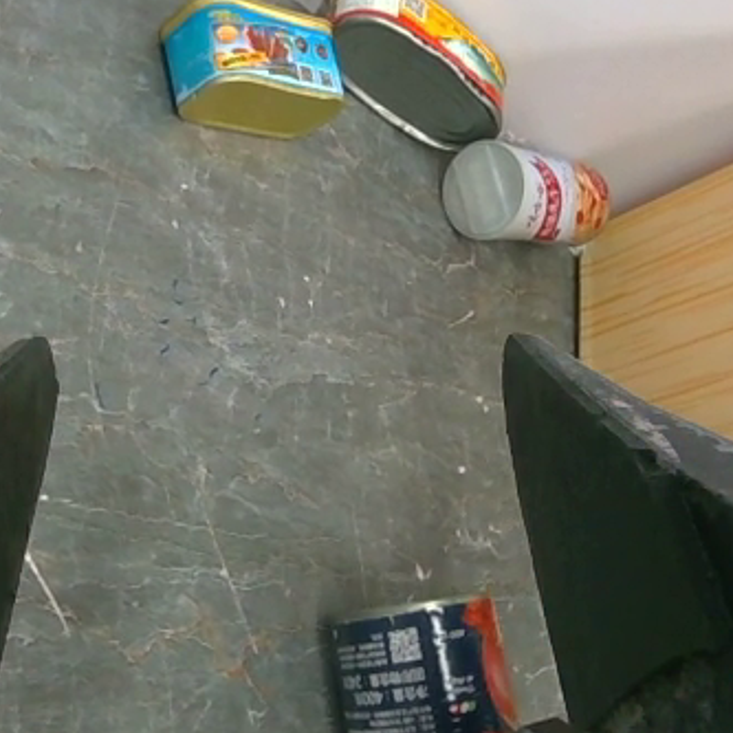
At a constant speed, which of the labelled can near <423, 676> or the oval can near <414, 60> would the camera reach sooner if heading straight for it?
The labelled can.
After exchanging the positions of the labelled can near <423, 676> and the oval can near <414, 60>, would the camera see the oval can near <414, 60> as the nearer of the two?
Yes.
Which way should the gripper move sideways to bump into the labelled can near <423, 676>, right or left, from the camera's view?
Right.
